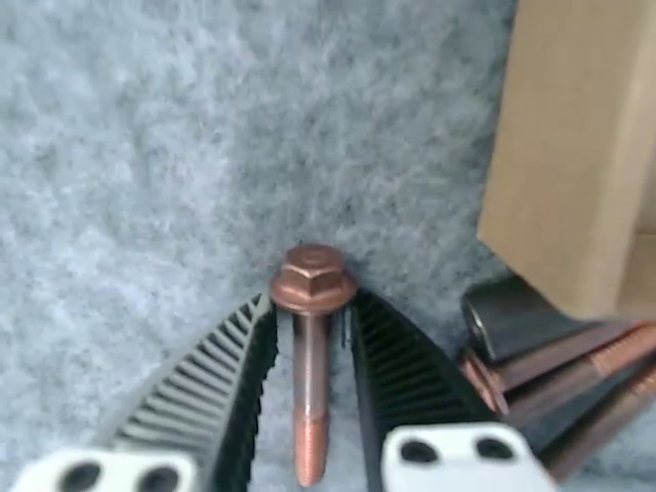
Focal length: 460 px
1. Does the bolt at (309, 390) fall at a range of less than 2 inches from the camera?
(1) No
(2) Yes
(1) No
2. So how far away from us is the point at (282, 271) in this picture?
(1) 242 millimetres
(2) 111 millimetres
(2) 111 millimetres
